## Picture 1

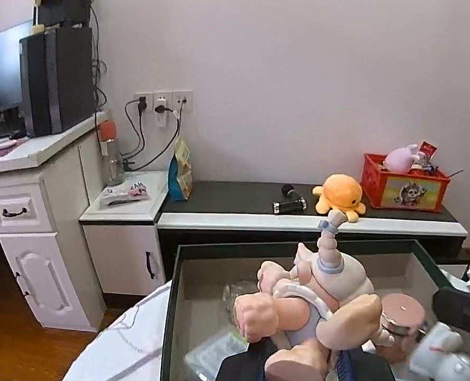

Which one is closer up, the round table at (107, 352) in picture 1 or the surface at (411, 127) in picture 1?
round table at (107, 352) in picture 1
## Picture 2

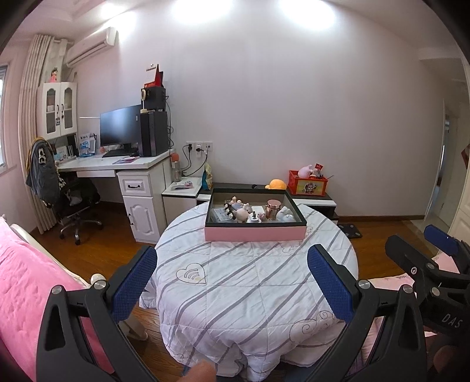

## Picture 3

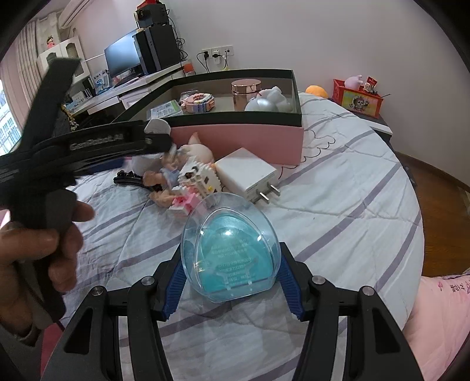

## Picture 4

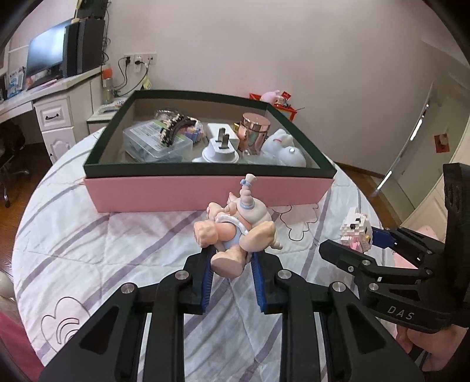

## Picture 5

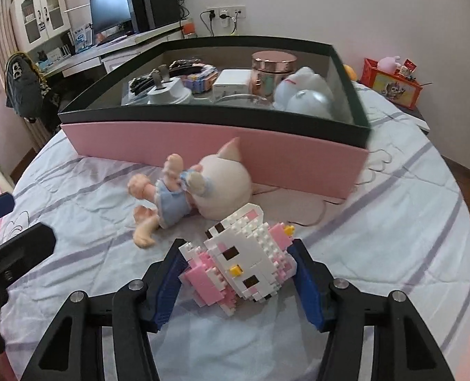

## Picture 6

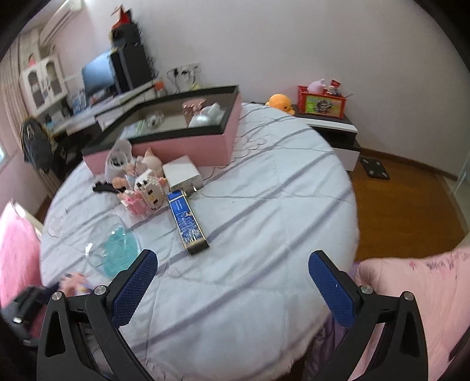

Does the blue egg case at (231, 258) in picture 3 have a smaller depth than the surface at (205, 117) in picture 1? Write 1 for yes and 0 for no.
1
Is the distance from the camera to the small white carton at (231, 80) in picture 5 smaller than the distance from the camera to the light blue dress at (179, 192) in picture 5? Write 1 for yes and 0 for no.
0
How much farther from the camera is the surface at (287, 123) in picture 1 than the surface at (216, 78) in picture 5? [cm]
107.2
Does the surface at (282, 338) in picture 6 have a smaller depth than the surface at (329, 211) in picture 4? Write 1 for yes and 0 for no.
1
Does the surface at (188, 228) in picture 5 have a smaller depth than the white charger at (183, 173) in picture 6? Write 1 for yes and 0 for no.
1
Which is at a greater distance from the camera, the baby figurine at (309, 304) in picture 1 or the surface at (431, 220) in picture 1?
surface at (431, 220) in picture 1
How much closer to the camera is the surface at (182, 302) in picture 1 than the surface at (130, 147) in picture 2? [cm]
126.1
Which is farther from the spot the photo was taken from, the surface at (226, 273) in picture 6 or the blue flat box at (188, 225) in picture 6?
blue flat box at (188, 225) in picture 6
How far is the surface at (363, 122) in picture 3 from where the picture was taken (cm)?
22.9
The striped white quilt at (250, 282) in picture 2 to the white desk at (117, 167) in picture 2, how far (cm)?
129.1
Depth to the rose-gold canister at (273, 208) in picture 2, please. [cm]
56.2
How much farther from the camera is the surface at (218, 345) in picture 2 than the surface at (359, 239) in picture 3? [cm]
13.8
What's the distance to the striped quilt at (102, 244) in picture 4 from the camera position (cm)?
12.9
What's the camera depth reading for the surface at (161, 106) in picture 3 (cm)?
27.5
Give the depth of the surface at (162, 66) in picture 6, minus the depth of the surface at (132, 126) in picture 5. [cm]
96.7
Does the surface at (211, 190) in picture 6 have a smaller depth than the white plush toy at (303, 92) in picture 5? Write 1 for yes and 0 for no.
0
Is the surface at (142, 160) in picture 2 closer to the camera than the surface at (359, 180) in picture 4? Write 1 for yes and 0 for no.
1
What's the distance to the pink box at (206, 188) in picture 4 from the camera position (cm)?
16.4
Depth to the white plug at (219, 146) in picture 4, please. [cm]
16.8
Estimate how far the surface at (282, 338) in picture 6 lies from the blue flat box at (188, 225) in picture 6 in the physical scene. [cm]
12.7
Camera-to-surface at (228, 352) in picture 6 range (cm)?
9.7
